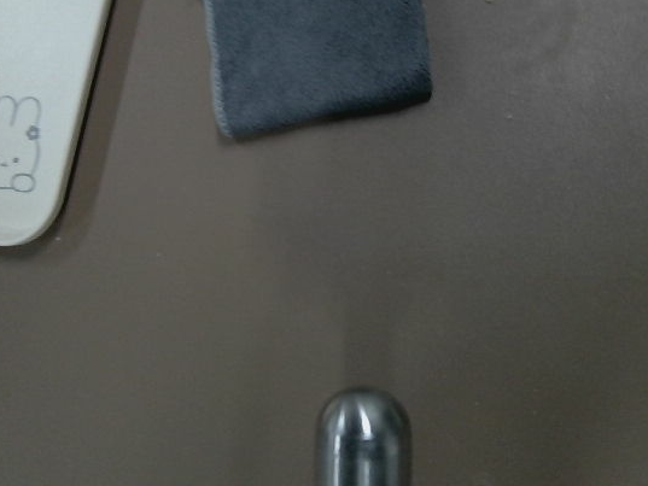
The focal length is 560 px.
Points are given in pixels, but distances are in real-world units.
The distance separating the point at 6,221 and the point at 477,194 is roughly 0.290 m.
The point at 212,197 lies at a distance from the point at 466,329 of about 0.158 m.
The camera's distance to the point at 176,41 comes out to 0.343 m.
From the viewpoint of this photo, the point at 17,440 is 0.332 m away.
